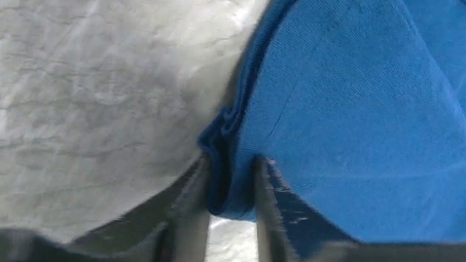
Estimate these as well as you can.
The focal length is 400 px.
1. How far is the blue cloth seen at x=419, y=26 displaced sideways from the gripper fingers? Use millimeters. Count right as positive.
83
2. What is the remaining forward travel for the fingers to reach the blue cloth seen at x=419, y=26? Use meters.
0.067
